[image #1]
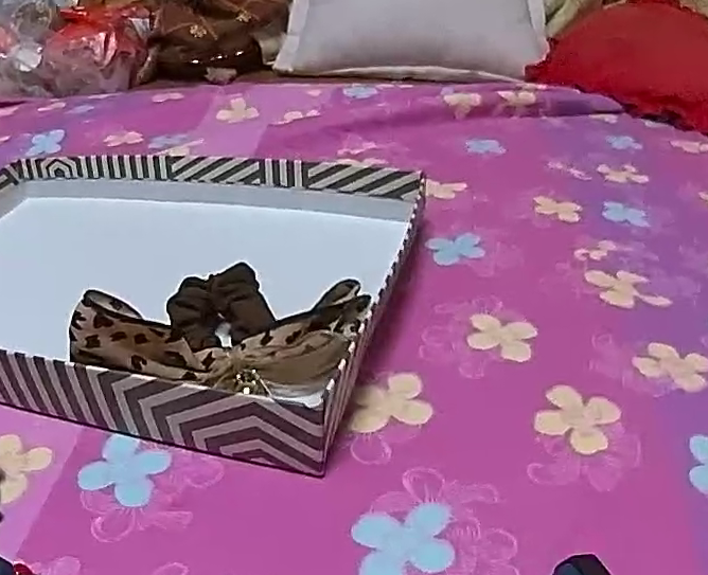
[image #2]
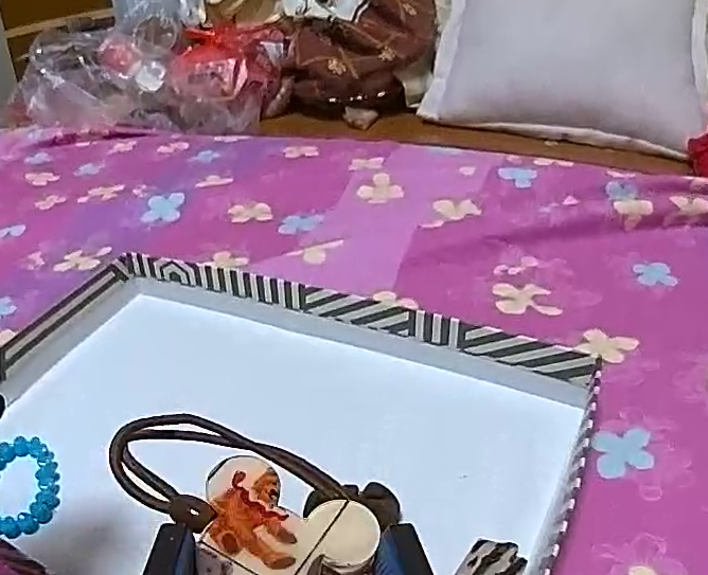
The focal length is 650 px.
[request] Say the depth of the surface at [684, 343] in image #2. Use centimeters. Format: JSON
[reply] {"estimate_cm": 39.8}
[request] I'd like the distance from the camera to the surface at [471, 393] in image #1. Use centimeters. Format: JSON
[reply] {"estimate_cm": 28.5}
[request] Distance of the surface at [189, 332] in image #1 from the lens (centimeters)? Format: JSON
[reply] {"estimate_cm": 29.4}
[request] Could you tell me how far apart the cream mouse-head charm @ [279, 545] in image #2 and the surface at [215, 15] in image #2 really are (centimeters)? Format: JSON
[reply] {"estimate_cm": 105.2}
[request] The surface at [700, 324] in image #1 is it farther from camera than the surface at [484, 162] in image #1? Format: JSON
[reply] {"estimate": false}
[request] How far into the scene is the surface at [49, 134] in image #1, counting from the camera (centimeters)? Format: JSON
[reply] {"estimate_cm": 61.9}
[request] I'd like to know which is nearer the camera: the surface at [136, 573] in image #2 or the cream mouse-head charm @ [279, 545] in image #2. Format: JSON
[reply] {"estimate": "cream mouse-head charm @ [279, 545] in image #2"}
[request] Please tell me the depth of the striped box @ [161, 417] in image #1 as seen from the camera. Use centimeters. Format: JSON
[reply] {"estimate_cm": 24.5}
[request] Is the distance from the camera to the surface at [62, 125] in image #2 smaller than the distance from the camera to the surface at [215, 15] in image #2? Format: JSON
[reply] {"estimate": true}
